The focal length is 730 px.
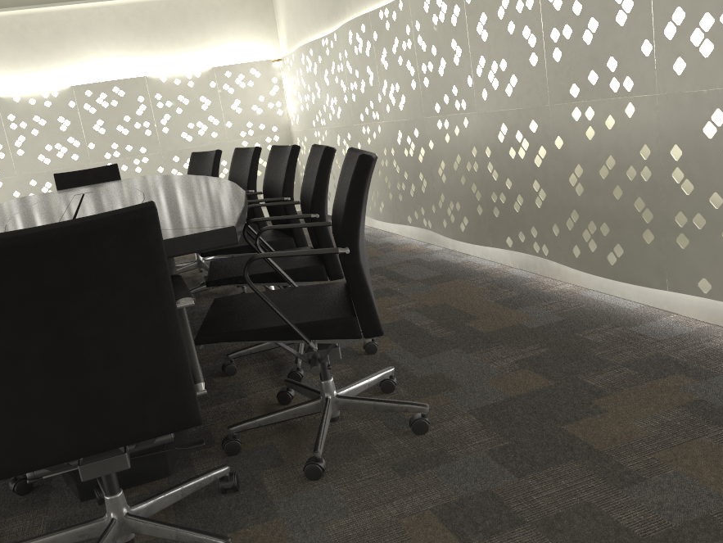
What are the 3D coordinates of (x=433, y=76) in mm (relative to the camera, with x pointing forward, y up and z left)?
(3788, 1009, -373)

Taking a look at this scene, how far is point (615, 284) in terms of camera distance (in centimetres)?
283

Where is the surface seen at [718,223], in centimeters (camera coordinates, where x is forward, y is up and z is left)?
(220, 14, -108)

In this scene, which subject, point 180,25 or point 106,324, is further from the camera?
point 180,25

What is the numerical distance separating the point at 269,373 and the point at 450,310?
830 mm

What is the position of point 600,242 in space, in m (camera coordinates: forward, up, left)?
(2.73, 0.11, -0.90)

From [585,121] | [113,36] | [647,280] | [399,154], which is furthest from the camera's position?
[113,36]

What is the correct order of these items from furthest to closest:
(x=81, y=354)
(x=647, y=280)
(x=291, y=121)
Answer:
(x=291, y=121)
(x=647, y=280)
(x=81, y=354)

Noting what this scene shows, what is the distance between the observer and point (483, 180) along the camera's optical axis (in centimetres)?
351

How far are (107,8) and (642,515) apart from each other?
6129 mm

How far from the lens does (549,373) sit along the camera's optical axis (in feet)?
7.22

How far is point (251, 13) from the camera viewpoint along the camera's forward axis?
6.61m

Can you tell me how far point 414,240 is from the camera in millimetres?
4631

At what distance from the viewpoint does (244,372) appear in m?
2.64

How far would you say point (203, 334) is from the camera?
1.77m

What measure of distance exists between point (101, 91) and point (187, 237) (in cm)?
516

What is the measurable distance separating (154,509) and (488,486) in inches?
29.4

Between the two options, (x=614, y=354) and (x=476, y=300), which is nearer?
(x=614, y=354)

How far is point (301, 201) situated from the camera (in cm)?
278

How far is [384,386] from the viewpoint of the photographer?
2.23m

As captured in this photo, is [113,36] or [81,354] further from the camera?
[113,36]

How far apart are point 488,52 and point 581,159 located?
75 centimetres

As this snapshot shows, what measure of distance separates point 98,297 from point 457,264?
2.68 meters
